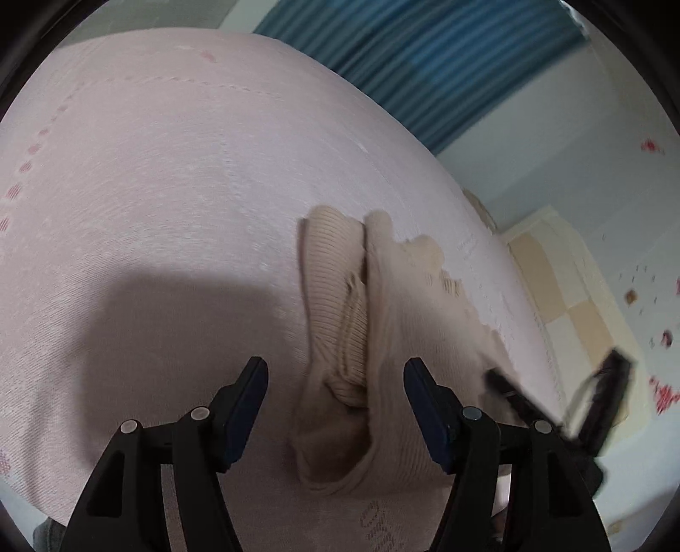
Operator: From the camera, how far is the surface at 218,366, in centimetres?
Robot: 12.9 cm, roughly.
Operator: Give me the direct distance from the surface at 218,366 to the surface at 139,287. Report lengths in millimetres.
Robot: It comes to 65 mm.
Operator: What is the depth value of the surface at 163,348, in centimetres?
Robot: About 11.4 cm from the camera.
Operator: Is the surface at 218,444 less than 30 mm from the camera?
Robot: No
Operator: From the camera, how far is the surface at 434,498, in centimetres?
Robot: It's 16.0 cm away.
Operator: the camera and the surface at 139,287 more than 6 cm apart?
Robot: Yes
